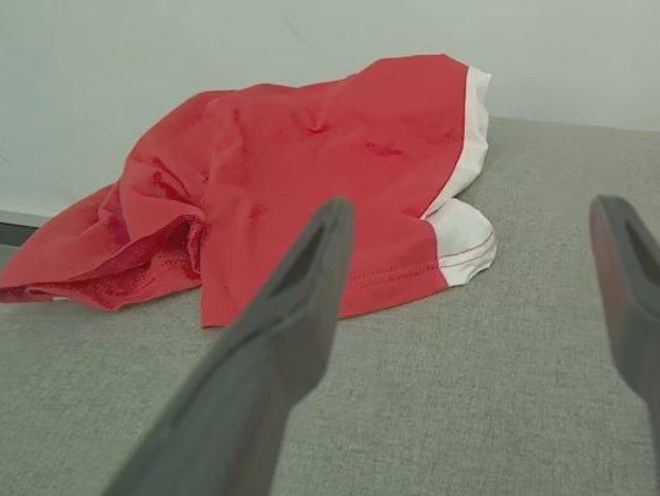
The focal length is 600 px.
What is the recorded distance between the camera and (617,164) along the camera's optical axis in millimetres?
374

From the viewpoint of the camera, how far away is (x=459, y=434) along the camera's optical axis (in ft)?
0.750

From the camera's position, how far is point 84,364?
29.2cm

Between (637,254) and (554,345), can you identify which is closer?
(637,254)

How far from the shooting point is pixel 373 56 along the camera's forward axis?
643 millimetres

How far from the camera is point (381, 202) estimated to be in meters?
0.344

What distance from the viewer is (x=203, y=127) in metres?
0.421

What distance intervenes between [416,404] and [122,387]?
126 mm

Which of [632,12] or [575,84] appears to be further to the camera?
[575,84]

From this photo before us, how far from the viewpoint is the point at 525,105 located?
61.0 centimetres

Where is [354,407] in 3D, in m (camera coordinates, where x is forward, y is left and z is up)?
(0.246, -0.011, -0.064)

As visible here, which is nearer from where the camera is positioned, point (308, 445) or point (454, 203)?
point (308, 445)

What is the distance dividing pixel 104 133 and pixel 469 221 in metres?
0.644

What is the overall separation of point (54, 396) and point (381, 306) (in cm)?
14.2

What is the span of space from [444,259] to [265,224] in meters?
0.105

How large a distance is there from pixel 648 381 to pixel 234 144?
34.1 cm

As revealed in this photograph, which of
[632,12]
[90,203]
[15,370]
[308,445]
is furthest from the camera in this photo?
[632,12]

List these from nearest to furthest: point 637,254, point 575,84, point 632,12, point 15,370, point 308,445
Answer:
point 637,254 < point 308,445 < point 15,370 < point 632,12 < point 575,84

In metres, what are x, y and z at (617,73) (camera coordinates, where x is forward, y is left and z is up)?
(0.559, -0.298, 0.182)

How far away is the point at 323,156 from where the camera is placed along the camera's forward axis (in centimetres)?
40.3

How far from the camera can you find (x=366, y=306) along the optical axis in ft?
0.929

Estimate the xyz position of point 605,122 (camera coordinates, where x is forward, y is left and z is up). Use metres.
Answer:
(0.588, -0.297, 0.136)

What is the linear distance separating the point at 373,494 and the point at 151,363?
0.120 meters
